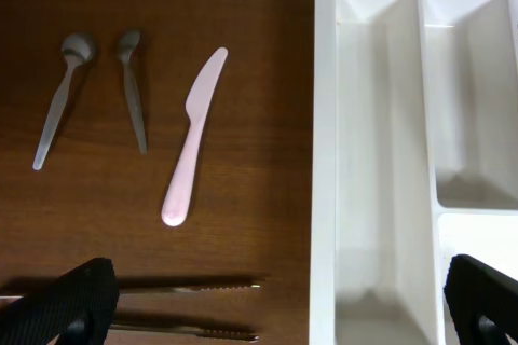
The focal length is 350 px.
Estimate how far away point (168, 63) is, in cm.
33.8
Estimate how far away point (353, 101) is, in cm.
33.1
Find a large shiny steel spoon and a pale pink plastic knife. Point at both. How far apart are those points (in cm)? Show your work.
Large shiny steel spoon: pixel (78, 44), depth ≈ 33.1 cm
Pale pink plastic knife: pixel (176, 205), depth ≈ 30.2 cm
Difference across the image ≈ 18.1 cm
Depth difference = 33.1 − 30.2 = 2.9 cm
Straight-line distance = √(difference across the image² + depth difference²) = √(18.1² + 2.9²) = 18.3 cm
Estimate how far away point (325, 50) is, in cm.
29.1
